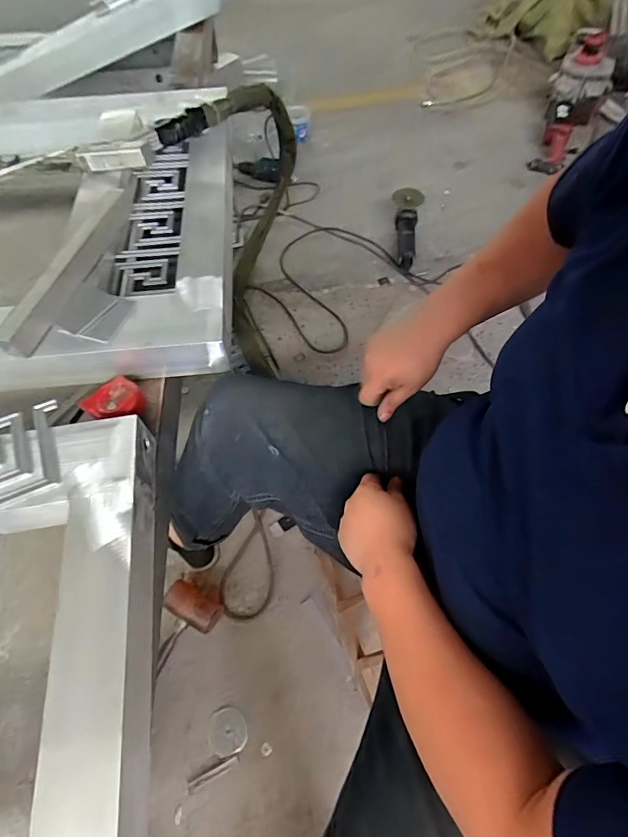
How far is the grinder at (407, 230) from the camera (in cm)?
148.0
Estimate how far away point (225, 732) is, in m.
0.772
